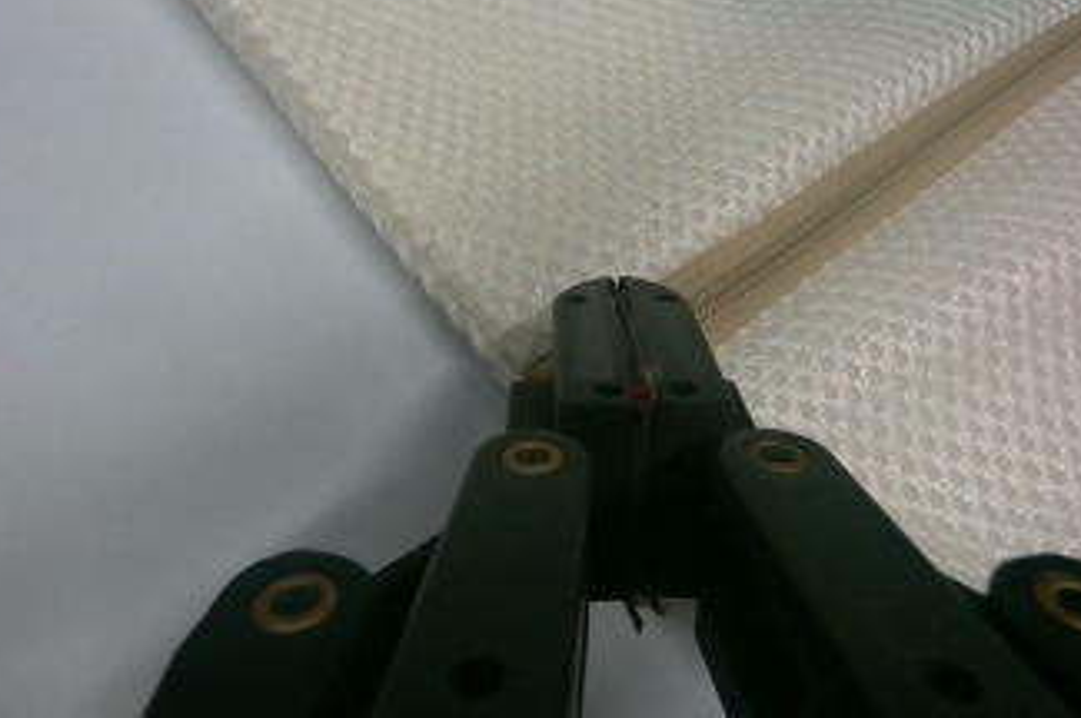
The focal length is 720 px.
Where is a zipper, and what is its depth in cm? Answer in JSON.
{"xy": [760, 264], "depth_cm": 11.4}
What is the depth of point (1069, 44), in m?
0.163
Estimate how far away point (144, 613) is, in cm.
9.4
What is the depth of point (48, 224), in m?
0.116
